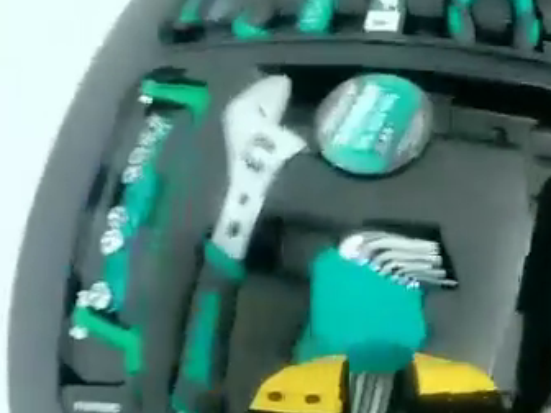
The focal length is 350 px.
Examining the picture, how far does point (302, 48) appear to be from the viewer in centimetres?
18.5

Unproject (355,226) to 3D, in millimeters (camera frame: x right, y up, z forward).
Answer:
(34, -9, 145)

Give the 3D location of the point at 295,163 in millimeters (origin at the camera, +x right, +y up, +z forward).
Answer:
(10, 21, 165)

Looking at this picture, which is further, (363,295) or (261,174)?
(261,174)

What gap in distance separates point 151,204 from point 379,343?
0.484 feet

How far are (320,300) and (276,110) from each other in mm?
99

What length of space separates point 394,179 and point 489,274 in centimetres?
5.7

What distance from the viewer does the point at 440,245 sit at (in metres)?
0.127

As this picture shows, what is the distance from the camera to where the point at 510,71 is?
132mm

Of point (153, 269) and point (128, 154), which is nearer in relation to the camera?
point (153, 269)

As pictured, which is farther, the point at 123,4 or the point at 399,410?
the point at 123,4

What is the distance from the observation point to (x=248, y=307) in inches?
6.09

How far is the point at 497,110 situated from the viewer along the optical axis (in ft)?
0.493

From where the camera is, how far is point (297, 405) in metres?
0.080

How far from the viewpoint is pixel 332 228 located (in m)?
0.149

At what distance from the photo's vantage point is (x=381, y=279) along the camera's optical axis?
13.5 centimetres

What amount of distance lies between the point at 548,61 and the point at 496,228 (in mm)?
97

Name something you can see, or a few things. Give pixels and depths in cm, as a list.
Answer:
- adjustable wrench (248, 163): 17.6 cm
- green holder (363, 307): 13.5 cm
- round green tape measure (373, 122): 15.3 cm
- open toolbox (494, 197): 12.2 cm
